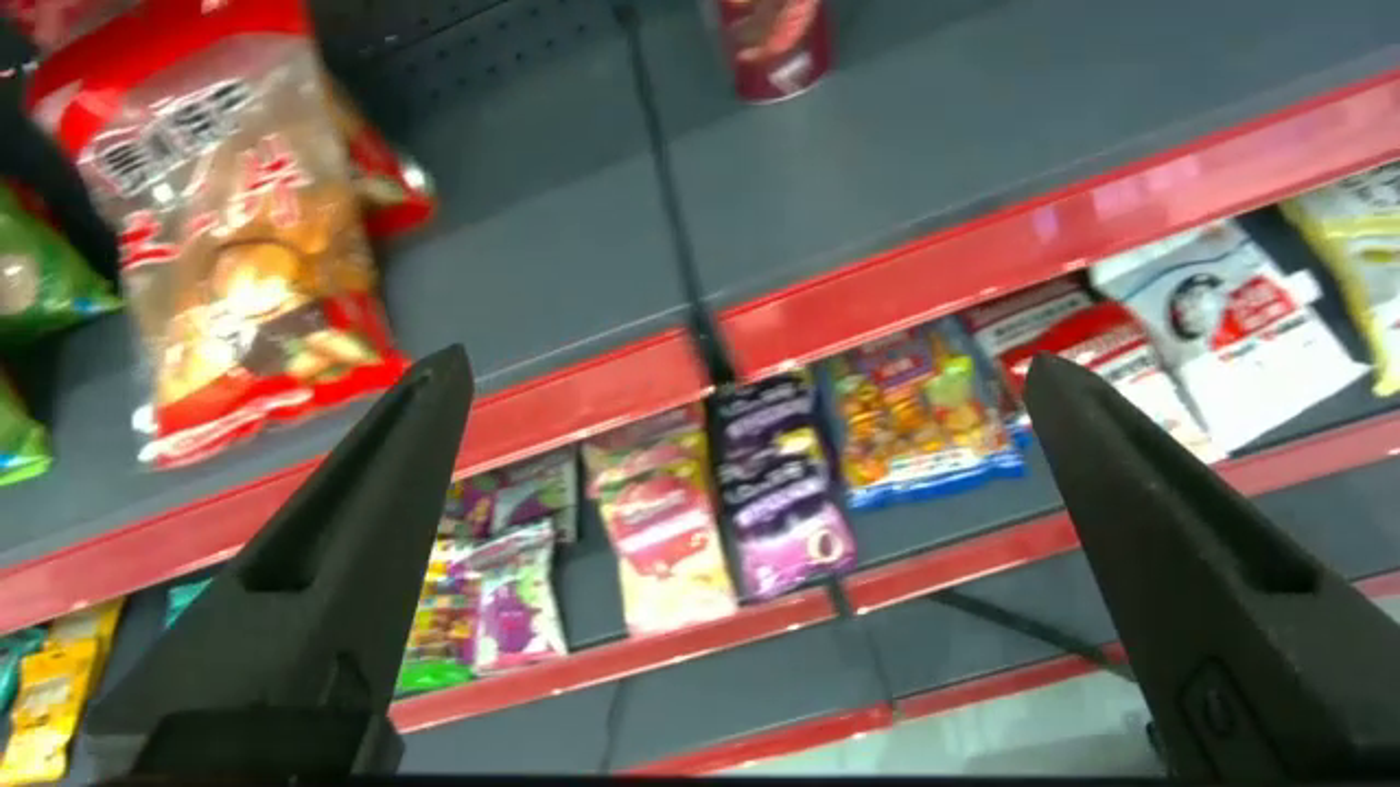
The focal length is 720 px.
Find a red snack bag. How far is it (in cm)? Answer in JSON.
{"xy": [178, 99], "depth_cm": 39.6}
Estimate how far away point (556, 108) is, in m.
0.503
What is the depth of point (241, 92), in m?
0.389
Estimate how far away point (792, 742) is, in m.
1.005
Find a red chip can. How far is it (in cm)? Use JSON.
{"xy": [775, 36], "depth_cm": 39.0}
